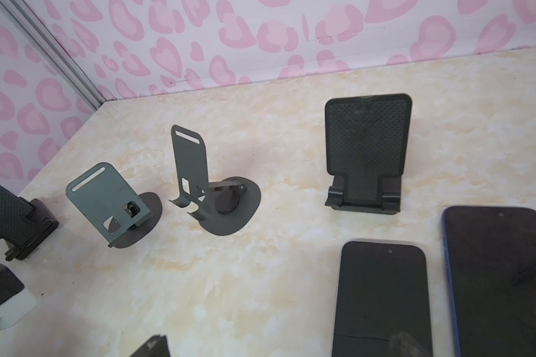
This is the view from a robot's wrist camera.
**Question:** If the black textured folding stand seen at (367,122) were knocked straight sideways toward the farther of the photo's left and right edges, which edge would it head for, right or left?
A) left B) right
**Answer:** A

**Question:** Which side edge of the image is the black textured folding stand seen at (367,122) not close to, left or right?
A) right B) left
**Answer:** B

